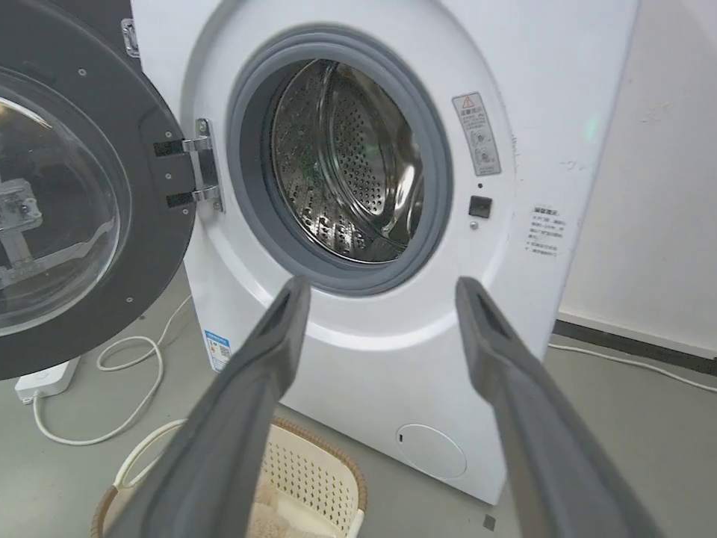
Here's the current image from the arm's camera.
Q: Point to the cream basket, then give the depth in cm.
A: x=315, y=482, 53.3 centimetres
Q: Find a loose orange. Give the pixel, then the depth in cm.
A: I can't answer that: there isn't a loose orange in the photo.
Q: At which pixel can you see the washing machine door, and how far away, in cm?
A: x=8, y=210, 39.3 centimetres
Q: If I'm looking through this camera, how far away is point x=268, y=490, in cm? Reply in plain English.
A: The picture puts point x=268, y=490 at a depth of 54.1 centimetres.
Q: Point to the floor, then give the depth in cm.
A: x=644, y=449, 63.8 centimetres
